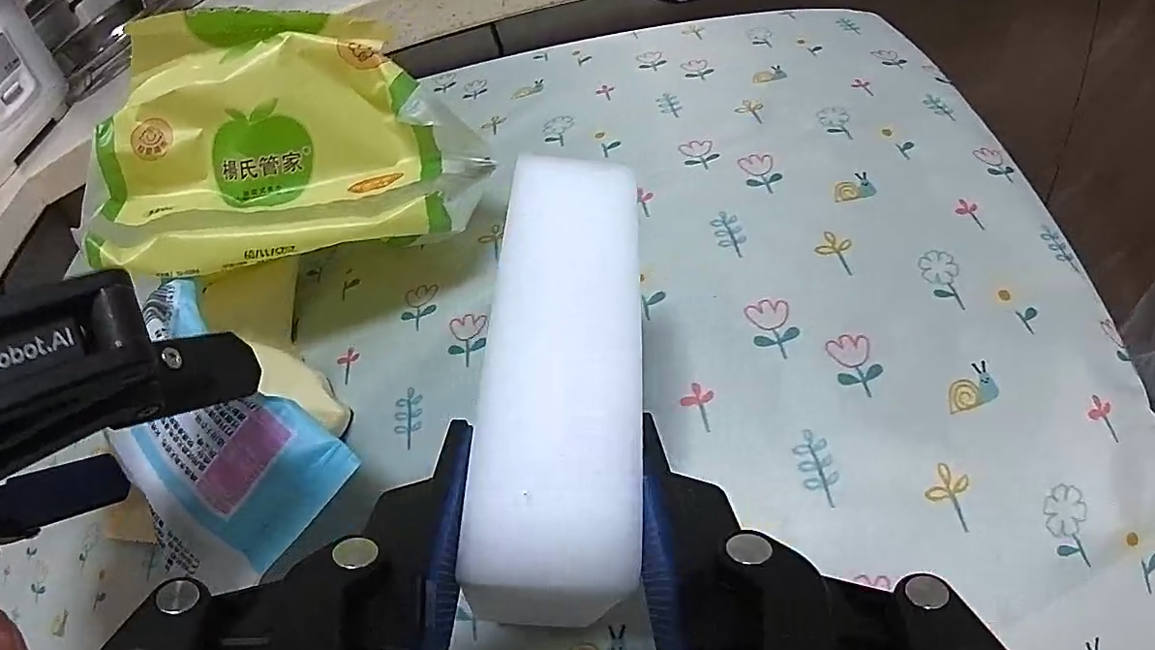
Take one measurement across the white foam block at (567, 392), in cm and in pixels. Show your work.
Actual size ≈ 3.1 cm
Edges: (479, 388), (642, 397)
Size in the image = √((642 − 479)² + (397 − 388)²) = 163 px
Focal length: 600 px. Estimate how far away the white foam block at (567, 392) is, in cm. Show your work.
Distance from the camera = focal length × actual size / size in the image = 600 × 3.1 / 163 = 11.4 cm
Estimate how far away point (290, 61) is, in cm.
19.7
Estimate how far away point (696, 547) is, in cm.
8.1
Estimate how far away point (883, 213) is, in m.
0.205
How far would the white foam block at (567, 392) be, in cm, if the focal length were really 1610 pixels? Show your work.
Distance from the camera = focal length × actual size / size in the image = 1610 × 3.1 / 163 = 30.6 cm
